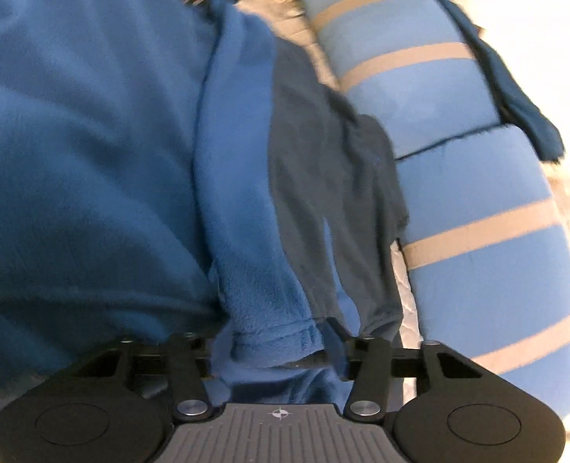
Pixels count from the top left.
As seen in the photo, which lies farther from the camera: the spot at (169, 455) or the spot at (522, 302)? Answer in JSON. Answer: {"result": "spot at (522, 302)"}
how far the spot at (522, 302) from the spot at (507, 96)
In cm, please. Answer in JSON. Answer: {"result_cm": 39.3}
Range to the spot at (364, 189) in cm? Answer in JSON. Answer: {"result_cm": 38.4}
What is the true 3D distance from the spot at (169, 455) to the spot at (371, 193) in cm? Answer in JSON. Answer: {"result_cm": 39.2}
I'd like the distance from the camera to the spot at (499, 206). In cm, please. Answer in JSON. Answer: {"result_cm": 39.6}
Camera-to-spot at (361, 153) range in cm? Answer in JSON. Answer: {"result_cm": 40.1}
how far apart the spot at (364, 189) and the spot at (361, 153)
In cm, please. Answer in JSON. Answer: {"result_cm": 5.7}
What's the depth to the spot at (507, 96) in cm? Answer in JSON. Answer: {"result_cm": 41.2}
